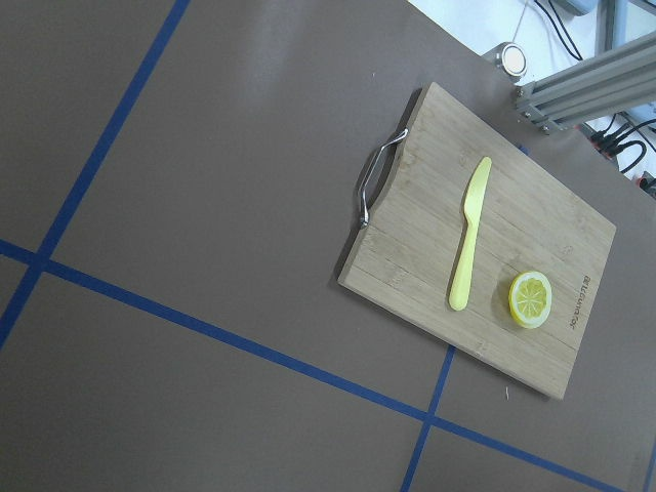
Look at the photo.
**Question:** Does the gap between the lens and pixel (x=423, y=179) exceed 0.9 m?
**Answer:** No.

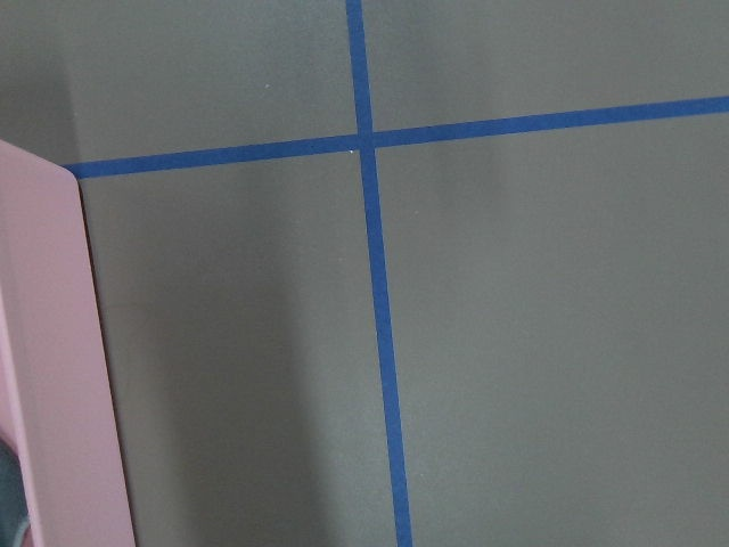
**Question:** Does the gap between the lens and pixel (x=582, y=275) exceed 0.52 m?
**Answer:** No.

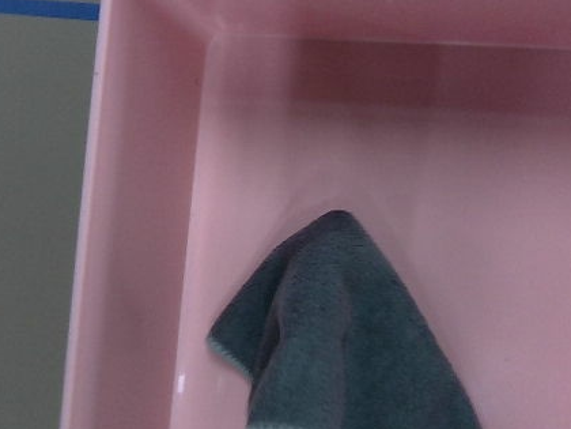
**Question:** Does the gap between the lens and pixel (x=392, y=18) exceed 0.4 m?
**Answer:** No.

